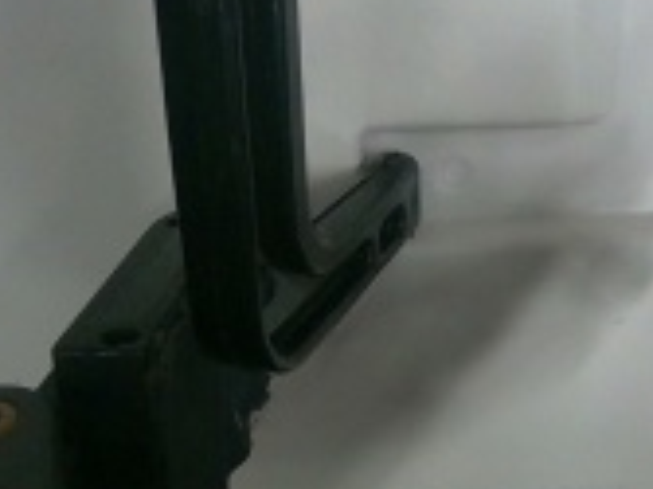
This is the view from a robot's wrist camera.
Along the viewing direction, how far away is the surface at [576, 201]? 11.8 cm
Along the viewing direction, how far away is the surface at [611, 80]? 11.2 cm
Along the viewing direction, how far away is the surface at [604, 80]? 11.2 cm
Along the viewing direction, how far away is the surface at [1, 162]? 11.5 cm
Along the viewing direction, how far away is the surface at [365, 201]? 8.8 cm
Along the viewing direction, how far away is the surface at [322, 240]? 7.9 cm
